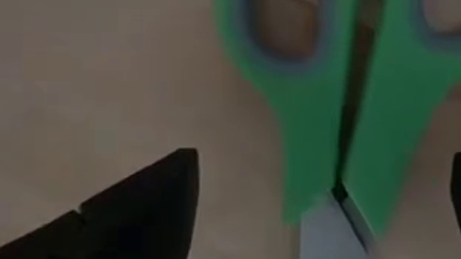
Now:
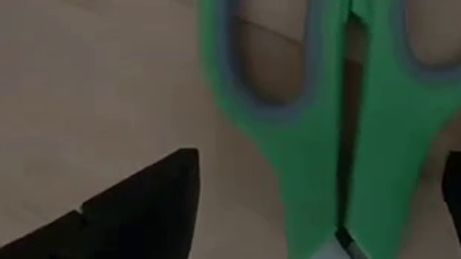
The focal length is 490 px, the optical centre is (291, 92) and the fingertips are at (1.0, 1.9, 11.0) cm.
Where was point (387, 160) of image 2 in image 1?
[390, 122]
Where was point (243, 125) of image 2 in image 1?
[251, 78]
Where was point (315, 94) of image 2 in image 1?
[325, 55]
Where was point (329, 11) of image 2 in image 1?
out of view
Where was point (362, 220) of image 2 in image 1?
[358, 179]
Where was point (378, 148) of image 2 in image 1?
[383, 110]
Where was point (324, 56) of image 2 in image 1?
[337, 18]
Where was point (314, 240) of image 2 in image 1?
[309, 192]
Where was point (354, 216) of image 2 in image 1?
[351, 173]
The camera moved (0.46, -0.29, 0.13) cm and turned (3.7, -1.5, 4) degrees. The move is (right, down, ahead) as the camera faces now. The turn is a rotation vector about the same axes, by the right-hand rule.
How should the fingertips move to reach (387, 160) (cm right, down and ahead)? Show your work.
Same point in image 1: (390, 122)
Lens distortion: small
Without the rotation = (390, 122) rotated by (-3.7, 1.5, -4) degrees = (407, 147)
Shift in x = 407 − 387 = 20 px
Pixels from centre = 407 − 291 = 116 px
Depth = (focal length × move right − pixels from centre × move ahead) / shift = (490 × 0.46 − 116 × 0.13) / 20 = (225.4 − 15.08) / 20 = 210.32 / 20 = 10.5 cm
Right of the camera = (x − centre x) × depth / focal length = (387 − 291) × 10.5 / 490 = 2.1 cm
Down from the camera = (y − centre y) × depth / focal length = (160 − 92) × 10.5 / 490 = 1.5 cm
Offset = (right, down, depth) − fingertips = (2.1, 1.5, 10.5) − (1.0, 1.9, 11.0) = (1.1, -0.4, -0.5) cm
Between the fingers? yes
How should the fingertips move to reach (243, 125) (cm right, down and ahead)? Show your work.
Same point in image 1: (251, 78)
Lens distortion: small
Without the rotation = (251, 78) rotated by (-3.7, 1.5, -4) degrees = (264, 112)
Shift in x = 264 − 243 = 21 px
Pixels from centre = 264 − 291 = -27 px
Depth = (focal length × move right − pixels from centre × move ahead) / shift = (490 × 0.46 − (-27) × 0.13) / 21 = (225.4 − (-3.51)) / 21 = 228.91 / 21 = 10.9 cm
Right of the camera = (x − centre x) × depth / focal length = (243 − 291) × 10.9 / 490 = -1.1 cm
Down from the camera = (y − centre y) × depth / focal length = (125 − 92) × 10.9 / 490 = 0.7 cm
Offset = (right, down, depth) − fingertips = (-1.1, 0.7, 10.9) − (1.0, 1.9, 11.0) = (-2.1, -1.2, -0.1) cm
Between the fingers? maybe
